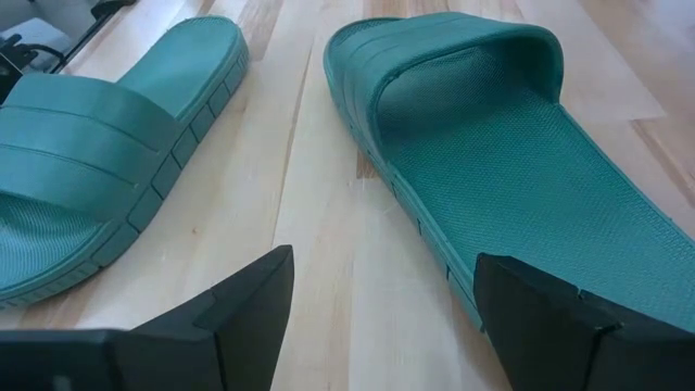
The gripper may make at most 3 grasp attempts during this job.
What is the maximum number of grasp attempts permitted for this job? 3 grasp attempts
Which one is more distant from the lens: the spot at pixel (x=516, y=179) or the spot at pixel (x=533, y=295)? the spot at pixel (x=516, y=179)
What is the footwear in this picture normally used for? Wearing on the feet
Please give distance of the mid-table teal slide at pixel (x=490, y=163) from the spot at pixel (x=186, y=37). 26.4 cm
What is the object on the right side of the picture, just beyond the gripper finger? It is a teal slide sandal with an open toe.
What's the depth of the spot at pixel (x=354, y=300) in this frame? 16.2 cm
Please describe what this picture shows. The picture shows a pair of teal slide sandals on a light wooden surface, with two dark gripper fingers in the foreground.
